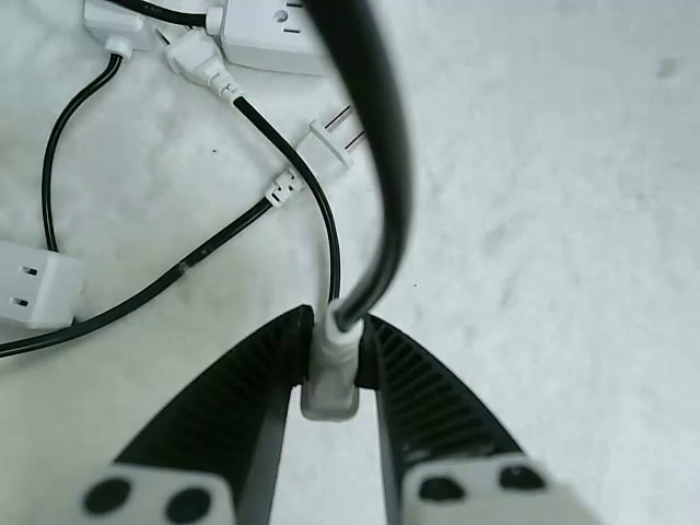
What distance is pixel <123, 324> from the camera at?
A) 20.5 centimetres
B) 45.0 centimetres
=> A
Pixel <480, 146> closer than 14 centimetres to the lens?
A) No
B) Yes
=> A
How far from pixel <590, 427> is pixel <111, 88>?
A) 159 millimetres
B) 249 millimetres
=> B
